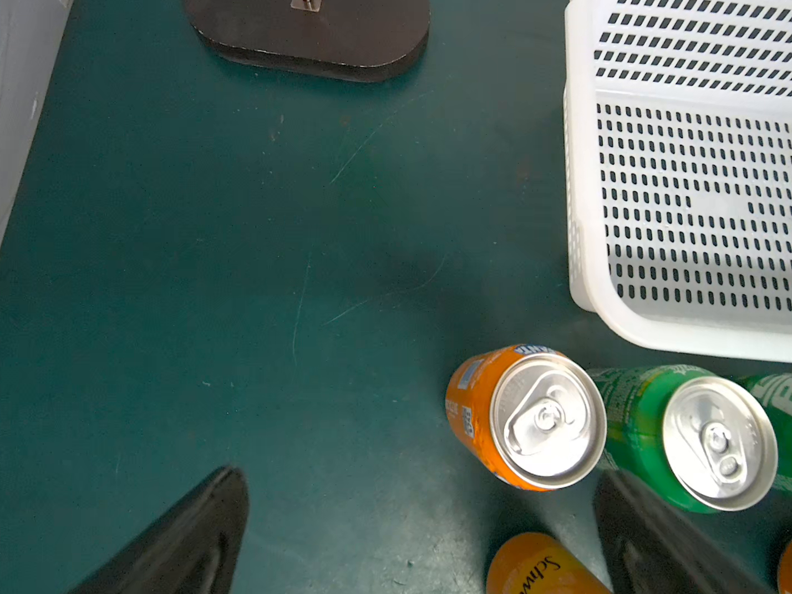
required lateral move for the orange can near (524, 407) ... right
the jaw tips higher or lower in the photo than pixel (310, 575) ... higher
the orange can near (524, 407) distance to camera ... 16.9 centimeters
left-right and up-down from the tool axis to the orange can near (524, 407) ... 4.7 centimeters right / 3.6 centimeters down
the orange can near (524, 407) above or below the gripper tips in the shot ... above
